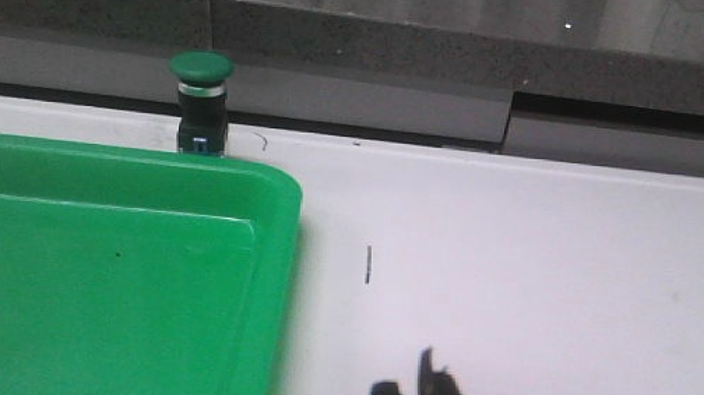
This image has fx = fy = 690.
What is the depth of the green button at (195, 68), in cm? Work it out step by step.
Physical span ≈ 3.6 cm
Edge pixels: (171, 68), (232, 68)
Apparent span = 232 - 171 = 61 px
Depth = focal length * physical span / apparent span = 690 * 3.6 / 61 = 40.7 cm
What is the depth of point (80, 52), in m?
0.50
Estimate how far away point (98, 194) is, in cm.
40.4
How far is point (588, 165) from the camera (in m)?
0.55
